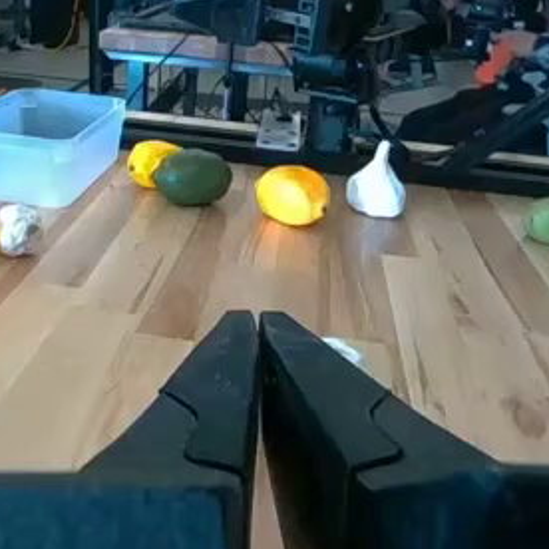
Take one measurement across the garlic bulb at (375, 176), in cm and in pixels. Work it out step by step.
Actual size: about 5.7 cm
Edge pixels: (375, 156), (375, 215)
Apparent size = 215 - 156 = 59 px
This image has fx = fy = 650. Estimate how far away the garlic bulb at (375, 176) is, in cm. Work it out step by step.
Depth = focal length * actual size / apparent size = 650 * 5.7 / 59 = 62.8 cm
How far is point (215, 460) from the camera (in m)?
0.06
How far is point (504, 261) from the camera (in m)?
0.55
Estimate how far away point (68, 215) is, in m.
0.58
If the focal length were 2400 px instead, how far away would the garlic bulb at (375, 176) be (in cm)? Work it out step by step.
Depth = focal length * actual size / apparent size = 2400 * 5.7 / 59 = 231.9 cm
